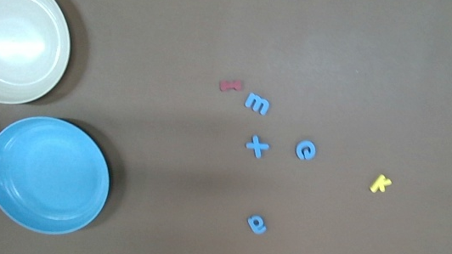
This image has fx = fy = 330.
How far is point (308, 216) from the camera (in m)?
0.578
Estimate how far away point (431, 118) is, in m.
0.550
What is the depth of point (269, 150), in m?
0.557
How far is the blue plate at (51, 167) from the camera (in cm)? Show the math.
True size ≈ 19.4 cm
Opposite edges: (52, 118), (52, 233)
Size in pixels = 233 − 118 = 115 px
Distance = focal length × true size / size in pixels = 330 × 19.4 / 115 = 55.7 cm
